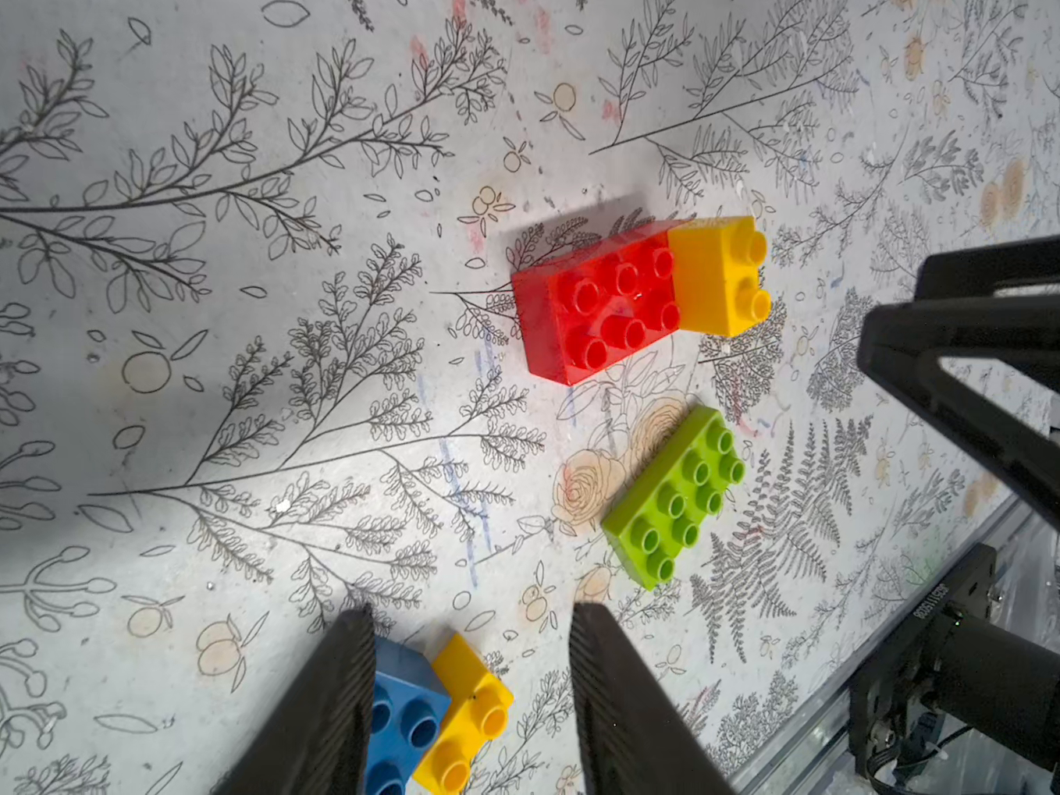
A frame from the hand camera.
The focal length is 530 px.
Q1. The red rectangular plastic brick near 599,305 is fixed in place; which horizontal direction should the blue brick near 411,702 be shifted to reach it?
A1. Right

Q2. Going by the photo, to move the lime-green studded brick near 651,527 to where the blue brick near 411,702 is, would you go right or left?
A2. Left

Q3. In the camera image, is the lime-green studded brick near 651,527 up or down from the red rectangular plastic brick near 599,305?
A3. Down

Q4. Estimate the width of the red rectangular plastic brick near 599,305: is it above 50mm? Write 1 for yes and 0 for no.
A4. 0

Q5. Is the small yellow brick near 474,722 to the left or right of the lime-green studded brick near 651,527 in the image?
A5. Left

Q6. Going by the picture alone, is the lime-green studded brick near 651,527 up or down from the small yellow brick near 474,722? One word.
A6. Up

